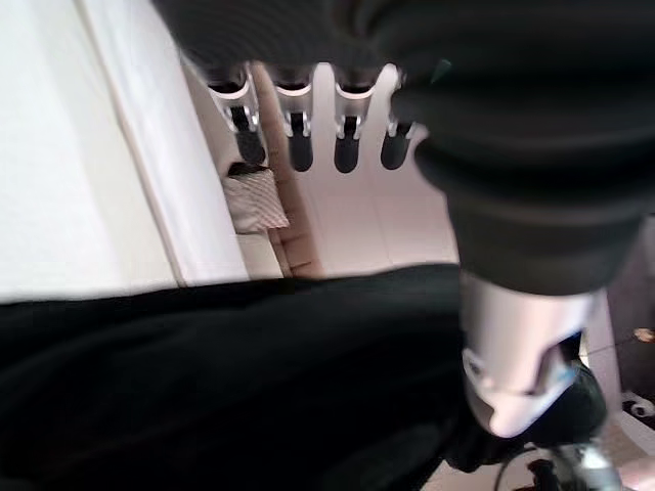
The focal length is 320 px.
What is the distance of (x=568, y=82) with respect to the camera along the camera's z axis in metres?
0.04

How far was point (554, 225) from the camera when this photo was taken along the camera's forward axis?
5.1 centimetres

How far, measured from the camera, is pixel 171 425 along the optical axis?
87mm

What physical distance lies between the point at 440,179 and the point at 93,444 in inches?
4.35

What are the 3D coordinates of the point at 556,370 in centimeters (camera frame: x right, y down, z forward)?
(5.7, 2.7, 8.0)

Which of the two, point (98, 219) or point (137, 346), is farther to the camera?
point (98, 219)

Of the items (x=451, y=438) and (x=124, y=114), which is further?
(x=124, y=114)

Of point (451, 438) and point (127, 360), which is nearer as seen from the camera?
point (127, 360)

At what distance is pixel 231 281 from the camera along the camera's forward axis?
0.10m

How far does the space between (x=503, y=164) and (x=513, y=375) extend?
0.185 feet

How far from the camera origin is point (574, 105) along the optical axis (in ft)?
0.15

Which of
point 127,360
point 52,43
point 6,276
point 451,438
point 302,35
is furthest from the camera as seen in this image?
point 52,43

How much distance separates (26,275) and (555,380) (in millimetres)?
585

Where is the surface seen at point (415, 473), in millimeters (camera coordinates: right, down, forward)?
(33, 85, 130)

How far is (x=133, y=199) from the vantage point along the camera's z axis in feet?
2.44

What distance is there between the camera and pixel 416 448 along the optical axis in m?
0.10

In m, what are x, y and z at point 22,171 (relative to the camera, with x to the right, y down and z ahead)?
(-0.454, -0.137, 0.457)

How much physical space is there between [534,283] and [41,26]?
0.88 metres

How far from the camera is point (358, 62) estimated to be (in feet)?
0.24

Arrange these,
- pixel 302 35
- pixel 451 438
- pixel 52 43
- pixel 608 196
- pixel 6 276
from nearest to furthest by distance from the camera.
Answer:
pixel 608 196
pixel 302 35
pixel 451 438
pixel 6 276
pixel 52 43

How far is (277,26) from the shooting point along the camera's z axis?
70 millimetres

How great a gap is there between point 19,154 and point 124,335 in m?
0.57

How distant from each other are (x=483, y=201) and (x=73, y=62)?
2.953ft
